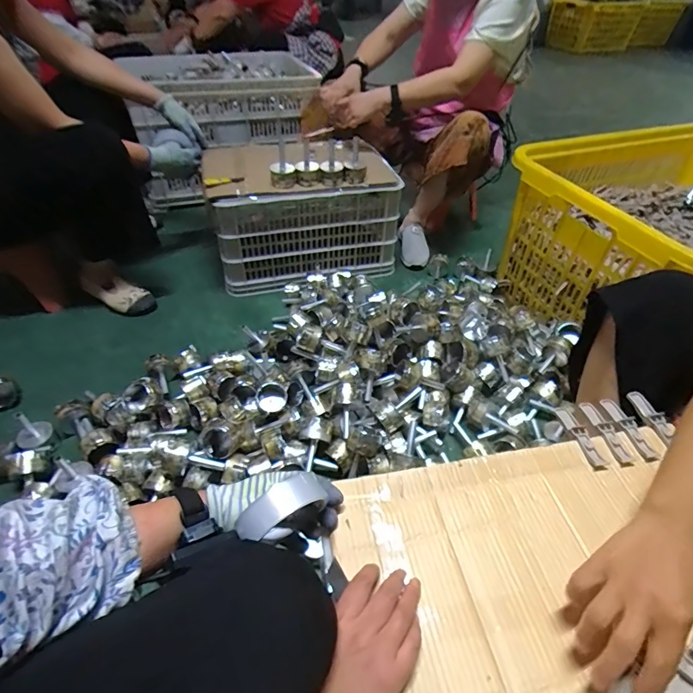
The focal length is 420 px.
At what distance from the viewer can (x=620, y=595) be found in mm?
350

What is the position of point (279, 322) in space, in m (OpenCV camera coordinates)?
(-0.180, -0.065, 1.116)

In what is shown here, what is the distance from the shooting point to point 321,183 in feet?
3.54

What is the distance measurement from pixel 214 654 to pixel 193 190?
1.54 m

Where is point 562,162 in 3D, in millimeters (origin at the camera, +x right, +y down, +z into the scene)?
(575, -490, 1111)

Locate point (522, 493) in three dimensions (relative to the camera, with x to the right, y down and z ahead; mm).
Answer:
(213, 178, 506)

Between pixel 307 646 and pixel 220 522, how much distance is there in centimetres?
14.5

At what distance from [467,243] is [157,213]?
120.1 centimetres

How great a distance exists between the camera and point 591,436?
0.56m

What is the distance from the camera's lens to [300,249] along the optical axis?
118.5cm

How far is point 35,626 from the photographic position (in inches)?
12.57

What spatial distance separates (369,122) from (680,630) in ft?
4.08

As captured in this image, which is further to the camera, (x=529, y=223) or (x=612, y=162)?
(x=612, y=162)

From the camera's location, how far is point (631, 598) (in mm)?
344

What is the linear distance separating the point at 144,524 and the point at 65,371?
93.1 cm

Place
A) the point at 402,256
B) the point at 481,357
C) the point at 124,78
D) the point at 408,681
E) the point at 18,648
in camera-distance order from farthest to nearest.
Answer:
the point at 402,256
the point at 124,78
the point at 481,357
the point at 408,681
the point at 18,648

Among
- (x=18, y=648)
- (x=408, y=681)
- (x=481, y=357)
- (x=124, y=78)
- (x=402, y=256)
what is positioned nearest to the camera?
(x=18, y=648)

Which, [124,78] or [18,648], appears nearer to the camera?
[18,648]

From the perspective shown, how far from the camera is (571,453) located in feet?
1.78

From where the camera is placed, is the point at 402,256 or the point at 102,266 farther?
the point at 402,256

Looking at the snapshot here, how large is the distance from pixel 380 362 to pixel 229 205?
1.835 feet

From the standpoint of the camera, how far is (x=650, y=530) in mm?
369

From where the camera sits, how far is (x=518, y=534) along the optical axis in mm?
473
